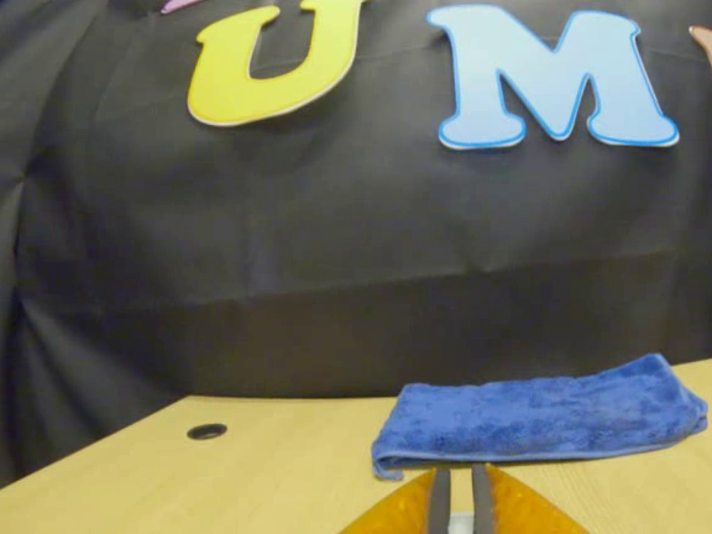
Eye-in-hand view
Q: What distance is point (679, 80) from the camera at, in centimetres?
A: 43.2 centimetres.
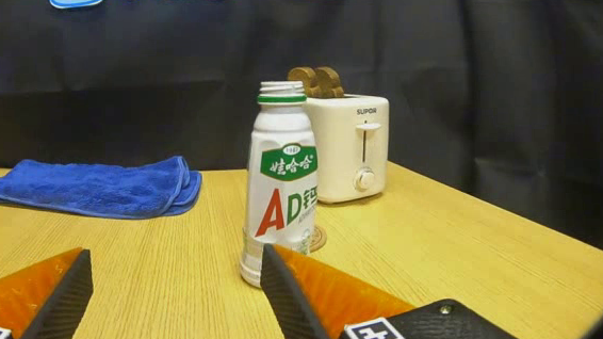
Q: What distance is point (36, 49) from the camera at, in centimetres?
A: 42.5 centimetres.
